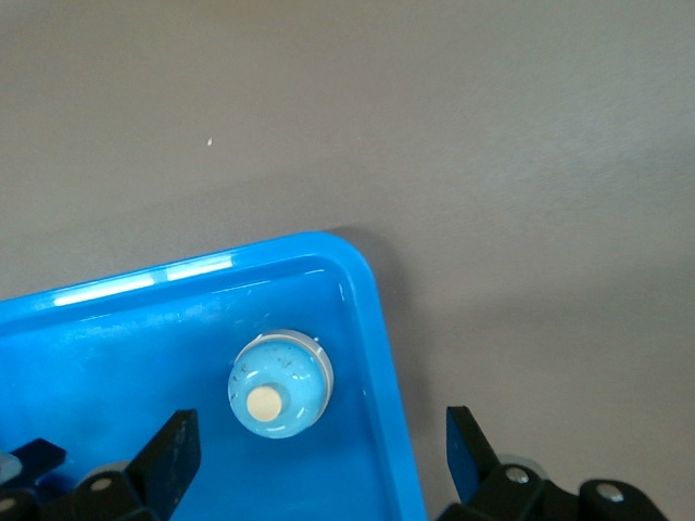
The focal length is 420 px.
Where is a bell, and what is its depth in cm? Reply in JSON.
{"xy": [280, 383], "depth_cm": 23.7}
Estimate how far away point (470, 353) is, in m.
0.262
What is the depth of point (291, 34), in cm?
26.4
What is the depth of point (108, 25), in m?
0.280
